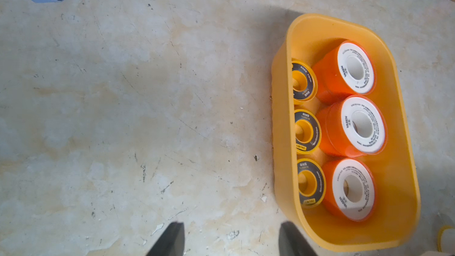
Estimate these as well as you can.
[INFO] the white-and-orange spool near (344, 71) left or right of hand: Right
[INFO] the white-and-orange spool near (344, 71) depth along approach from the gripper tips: 19.4 centimetres
